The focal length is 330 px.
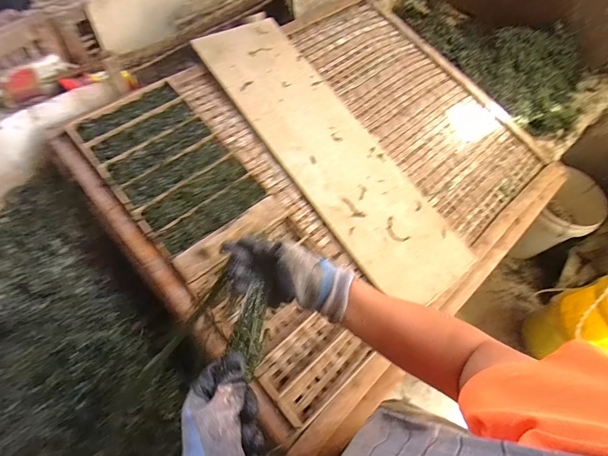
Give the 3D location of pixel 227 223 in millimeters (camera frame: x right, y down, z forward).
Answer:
(-140, -9, 608)

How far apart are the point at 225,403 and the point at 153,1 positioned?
2.902ft

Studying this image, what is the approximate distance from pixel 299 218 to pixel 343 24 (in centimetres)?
62.5

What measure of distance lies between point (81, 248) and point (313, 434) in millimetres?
574

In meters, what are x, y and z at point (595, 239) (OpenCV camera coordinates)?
(1.166, 0.048, 1.318)

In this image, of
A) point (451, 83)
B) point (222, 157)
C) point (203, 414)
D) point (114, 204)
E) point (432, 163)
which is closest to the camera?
point (203, 414)

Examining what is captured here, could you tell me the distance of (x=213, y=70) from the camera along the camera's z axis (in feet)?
2.535

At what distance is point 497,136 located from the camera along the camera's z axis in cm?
89.1

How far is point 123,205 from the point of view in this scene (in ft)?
2.017

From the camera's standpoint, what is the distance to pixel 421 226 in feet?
2.368

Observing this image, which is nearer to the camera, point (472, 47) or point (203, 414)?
point (203, 414)

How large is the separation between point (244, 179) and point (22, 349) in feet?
1.489

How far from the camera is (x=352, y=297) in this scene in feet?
1.334

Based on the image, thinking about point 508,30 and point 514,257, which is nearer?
point 508,30

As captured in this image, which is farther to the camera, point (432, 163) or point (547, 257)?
point (547, 257)

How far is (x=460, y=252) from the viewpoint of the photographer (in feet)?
2.373

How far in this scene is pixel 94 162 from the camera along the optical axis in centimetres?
64.2

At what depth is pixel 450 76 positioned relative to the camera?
0.938 metres

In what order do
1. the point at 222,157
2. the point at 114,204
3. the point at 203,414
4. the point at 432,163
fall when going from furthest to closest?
1. the point at 432,163
2. the point at 222,157
3. the point at 114,204
4. the point at 203,414

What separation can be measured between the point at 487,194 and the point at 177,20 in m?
0.888

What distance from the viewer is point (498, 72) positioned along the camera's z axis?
1.026 m

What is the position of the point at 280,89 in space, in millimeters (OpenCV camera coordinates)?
(-56, -334, 792)

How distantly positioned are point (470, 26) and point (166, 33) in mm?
1182
